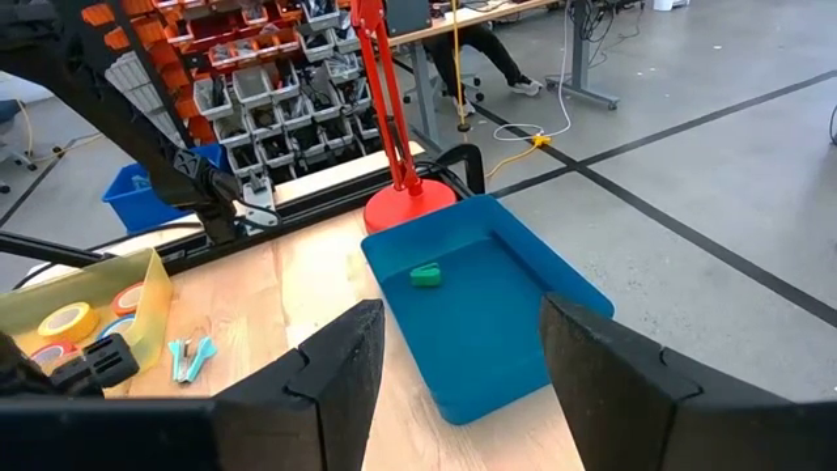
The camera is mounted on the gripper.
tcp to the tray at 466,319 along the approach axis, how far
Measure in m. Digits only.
0.331
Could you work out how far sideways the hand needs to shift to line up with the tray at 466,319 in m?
0.042 right
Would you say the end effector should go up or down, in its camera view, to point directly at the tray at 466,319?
down
